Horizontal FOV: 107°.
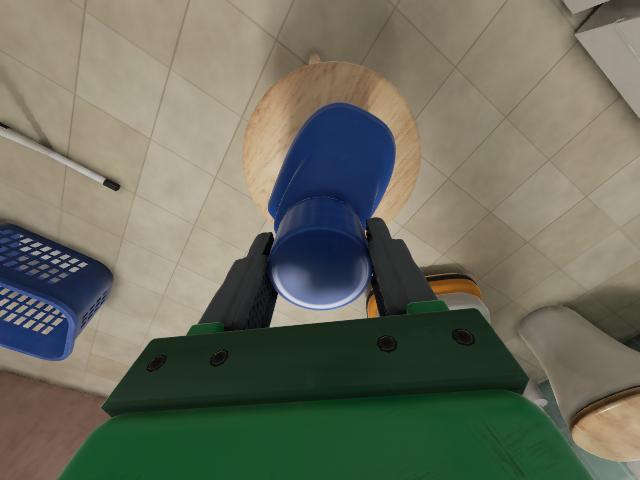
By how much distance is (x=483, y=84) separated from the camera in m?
0.695

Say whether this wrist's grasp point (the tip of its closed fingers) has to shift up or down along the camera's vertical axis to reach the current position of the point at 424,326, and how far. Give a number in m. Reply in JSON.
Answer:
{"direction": "down", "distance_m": 0.019}

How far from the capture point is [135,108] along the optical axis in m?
0.745

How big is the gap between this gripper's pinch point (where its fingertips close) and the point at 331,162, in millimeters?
57

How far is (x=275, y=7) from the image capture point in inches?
24.48

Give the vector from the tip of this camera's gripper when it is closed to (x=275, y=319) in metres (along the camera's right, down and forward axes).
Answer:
(-0.227, 0.402, 1.046)

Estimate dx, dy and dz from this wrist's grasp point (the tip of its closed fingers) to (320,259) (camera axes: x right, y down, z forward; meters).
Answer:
(-0.001, 0.007, -0.033)

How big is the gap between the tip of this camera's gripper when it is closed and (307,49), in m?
0.743

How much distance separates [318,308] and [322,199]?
0.065 meters

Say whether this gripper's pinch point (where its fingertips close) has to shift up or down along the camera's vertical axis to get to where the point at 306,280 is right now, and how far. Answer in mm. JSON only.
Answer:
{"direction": "down", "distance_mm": 19}

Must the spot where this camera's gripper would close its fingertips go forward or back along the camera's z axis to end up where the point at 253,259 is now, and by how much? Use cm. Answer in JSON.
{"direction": "back", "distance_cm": 3.2}

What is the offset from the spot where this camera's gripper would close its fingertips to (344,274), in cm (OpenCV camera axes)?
(1.2, 1.6, -2.8)

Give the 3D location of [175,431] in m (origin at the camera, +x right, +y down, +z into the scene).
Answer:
(-0.029, 0.038, 0.047)

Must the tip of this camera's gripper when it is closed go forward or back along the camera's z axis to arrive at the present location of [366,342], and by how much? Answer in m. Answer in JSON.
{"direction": "back", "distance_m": 0.095}

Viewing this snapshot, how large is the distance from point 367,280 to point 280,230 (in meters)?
0.054

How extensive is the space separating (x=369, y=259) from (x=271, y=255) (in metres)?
0.050

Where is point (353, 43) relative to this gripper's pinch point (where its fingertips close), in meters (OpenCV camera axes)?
(0.092, -0.549, 0.501)

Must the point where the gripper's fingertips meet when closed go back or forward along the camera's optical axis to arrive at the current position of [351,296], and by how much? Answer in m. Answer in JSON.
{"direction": "back", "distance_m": 0.021}

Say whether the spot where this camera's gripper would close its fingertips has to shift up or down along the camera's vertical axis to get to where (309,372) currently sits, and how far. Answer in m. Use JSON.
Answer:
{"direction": "down", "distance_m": 0.028}

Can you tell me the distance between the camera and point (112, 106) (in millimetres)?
743
